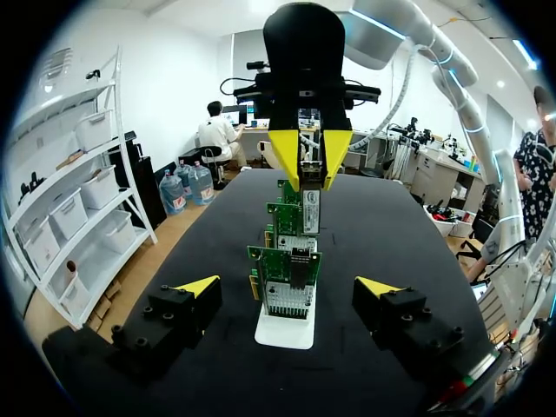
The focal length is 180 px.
[INFO] the surface at (281, 123) range from camera: 0.12 m
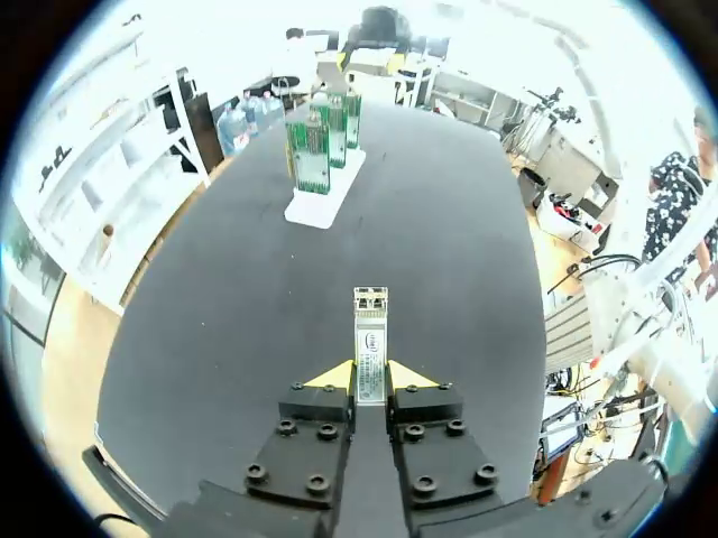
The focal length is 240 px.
[INFO] the surface at (264, 234) range from camera: 0.34 m
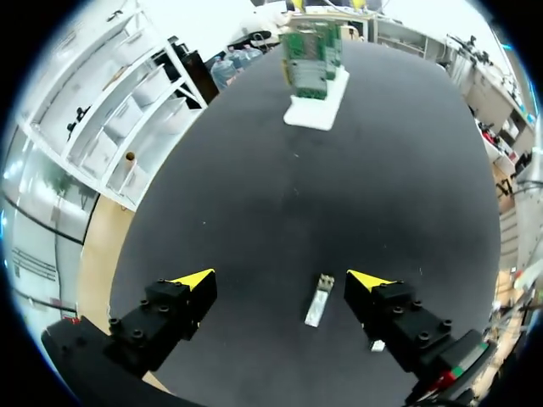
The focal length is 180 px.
[INFO] the surface at (386, 241) range from camera: 0.18 m
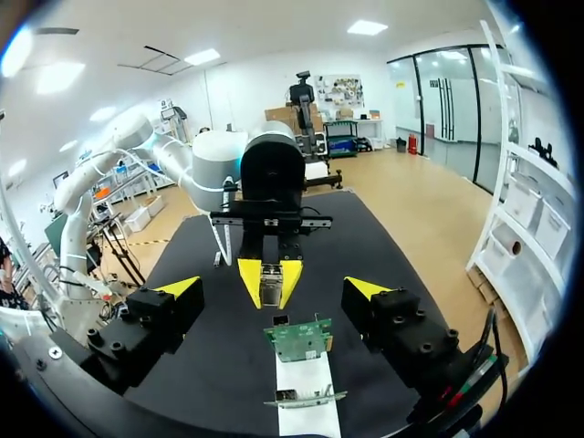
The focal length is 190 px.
[INFO] the surface at (380, 95) range from camera: 3.46 m
